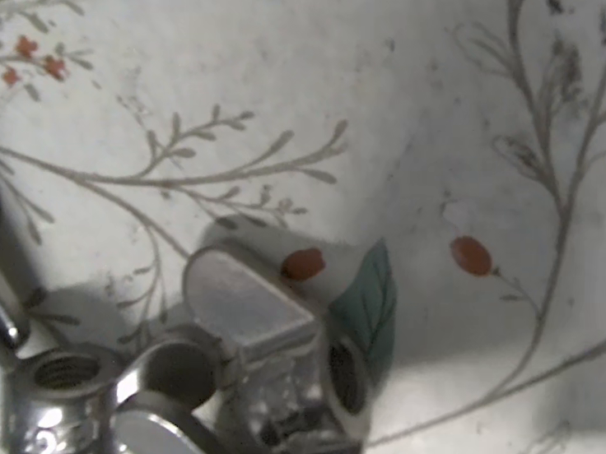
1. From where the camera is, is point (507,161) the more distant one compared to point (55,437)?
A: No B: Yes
A
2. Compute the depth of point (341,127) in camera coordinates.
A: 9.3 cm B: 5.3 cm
A
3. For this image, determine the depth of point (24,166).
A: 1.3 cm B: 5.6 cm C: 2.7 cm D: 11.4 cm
D
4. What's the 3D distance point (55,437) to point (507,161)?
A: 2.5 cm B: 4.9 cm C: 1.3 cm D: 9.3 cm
D
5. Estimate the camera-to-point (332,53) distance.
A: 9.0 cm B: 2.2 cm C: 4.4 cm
A
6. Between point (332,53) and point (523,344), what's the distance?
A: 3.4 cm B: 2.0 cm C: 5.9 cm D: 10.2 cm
C
